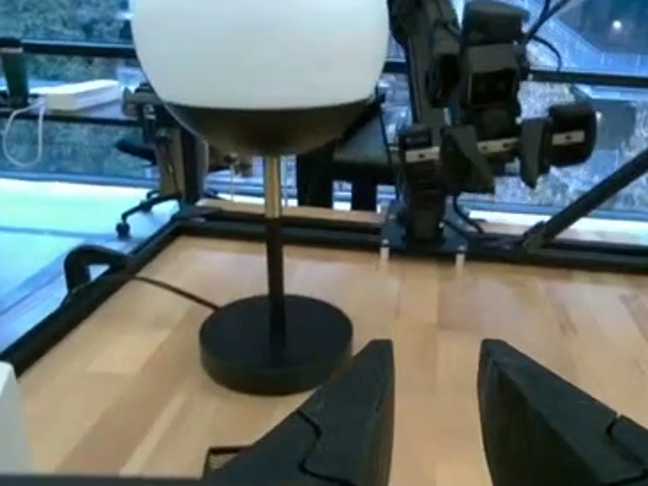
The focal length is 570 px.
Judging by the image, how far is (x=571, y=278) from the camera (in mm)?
745

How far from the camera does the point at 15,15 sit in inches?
125.29

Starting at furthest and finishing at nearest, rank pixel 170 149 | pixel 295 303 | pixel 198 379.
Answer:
pixel 170 149 > pixel 295 303 > pixel 198 379

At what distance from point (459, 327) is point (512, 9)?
32.7 cm

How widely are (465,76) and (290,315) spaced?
288 mm

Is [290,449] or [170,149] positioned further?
[170,149]

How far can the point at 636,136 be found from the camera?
295.0 cm

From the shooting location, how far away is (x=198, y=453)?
437 millimetres

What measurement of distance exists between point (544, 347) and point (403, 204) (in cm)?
35.0

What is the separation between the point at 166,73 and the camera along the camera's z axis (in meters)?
0.385

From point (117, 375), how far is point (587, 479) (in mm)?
524

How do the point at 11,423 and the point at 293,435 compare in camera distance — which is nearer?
the point at 293,435

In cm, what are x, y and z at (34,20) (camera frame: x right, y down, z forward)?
(-151.6, -116.8, 317.6)

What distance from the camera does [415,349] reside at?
578mm

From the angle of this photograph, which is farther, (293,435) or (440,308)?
(440,308)

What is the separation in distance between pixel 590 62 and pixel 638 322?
266.0 cm

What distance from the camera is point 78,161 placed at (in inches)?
134.35

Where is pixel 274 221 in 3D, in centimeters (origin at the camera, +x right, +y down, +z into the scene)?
(-4.2, -1.8, 49.8)

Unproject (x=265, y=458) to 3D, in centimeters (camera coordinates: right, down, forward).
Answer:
(-0.6, 2.4, 6.3)

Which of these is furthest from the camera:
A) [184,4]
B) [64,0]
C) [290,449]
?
[64,0]

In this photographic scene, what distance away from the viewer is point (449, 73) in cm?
63.5

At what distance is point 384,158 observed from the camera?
1.058 metres

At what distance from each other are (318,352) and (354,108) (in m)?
0.223
